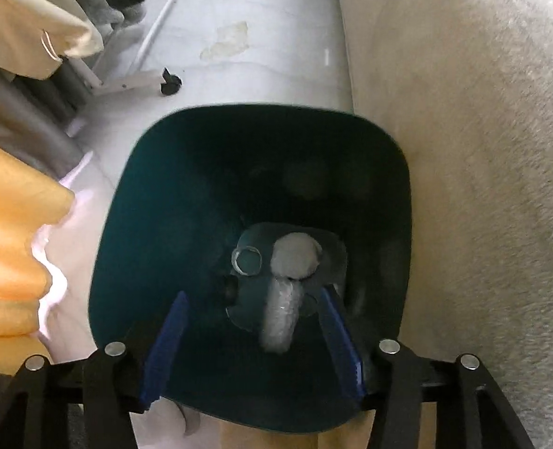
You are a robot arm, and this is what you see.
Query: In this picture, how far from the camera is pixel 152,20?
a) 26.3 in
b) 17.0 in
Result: a) 26.3 in
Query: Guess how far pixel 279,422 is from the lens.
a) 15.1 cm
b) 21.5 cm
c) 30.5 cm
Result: a) 15.1 cm
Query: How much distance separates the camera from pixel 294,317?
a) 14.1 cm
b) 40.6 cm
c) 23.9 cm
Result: b) 40.6 cm
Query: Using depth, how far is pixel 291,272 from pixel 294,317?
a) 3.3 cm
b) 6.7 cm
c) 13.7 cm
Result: b) 6.7 cm
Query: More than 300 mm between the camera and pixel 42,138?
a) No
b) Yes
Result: b) Yes
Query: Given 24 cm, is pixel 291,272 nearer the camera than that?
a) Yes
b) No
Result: b) No
